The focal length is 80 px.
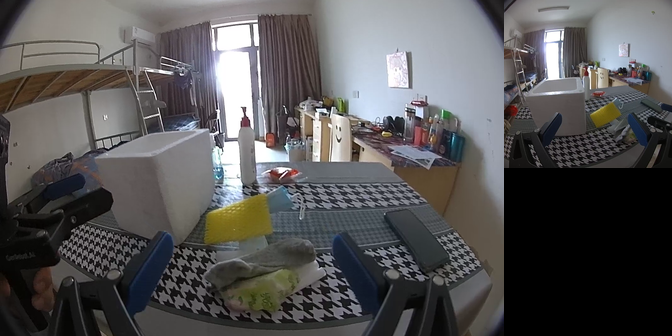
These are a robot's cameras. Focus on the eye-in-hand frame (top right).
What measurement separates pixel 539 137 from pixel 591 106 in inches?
14.49

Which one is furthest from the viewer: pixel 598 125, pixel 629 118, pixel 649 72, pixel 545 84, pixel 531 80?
pixel 531 80

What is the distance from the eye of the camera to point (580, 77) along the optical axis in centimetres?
304.8

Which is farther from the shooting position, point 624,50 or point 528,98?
point 624,50

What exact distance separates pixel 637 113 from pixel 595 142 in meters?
0.26

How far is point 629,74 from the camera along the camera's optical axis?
1.27m

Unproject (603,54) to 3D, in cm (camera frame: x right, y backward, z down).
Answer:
(46.9, -233.5, -92.3)

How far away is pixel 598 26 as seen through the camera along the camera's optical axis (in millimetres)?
2382

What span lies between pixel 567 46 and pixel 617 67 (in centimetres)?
268.2

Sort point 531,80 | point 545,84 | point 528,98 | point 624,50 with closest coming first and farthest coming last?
point 528,98, point 545,84, point 624,50, point 531,80

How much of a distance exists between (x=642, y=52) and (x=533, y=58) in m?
3.21

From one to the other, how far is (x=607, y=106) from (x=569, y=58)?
3.65m

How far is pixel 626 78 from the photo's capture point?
1076 millimetres

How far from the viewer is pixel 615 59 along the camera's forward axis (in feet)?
6.04

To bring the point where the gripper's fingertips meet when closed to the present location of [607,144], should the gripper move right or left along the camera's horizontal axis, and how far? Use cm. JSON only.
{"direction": "right", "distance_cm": 4.5}

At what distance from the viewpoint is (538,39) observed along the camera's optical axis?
2.76m

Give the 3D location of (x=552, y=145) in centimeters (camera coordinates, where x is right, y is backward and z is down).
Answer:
(-11.7, -17.7, 19.1)

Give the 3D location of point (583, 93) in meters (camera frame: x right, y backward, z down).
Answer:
(-0.012, -0.192, 0.023)

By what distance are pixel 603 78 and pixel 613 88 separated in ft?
2.22

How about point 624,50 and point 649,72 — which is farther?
point 624,50

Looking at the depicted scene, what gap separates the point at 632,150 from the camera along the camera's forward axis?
149 mm

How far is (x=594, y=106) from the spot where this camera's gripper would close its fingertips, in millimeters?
299

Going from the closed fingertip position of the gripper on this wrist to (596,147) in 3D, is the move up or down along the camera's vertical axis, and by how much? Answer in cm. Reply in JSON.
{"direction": "down", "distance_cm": 14.4}

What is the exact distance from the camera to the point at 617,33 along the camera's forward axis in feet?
5.16

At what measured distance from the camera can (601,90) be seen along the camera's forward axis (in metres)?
0.63

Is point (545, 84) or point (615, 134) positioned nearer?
point (615, 134)

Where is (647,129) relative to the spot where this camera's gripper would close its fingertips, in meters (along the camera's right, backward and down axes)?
(0.051, 0.073, 0.002)
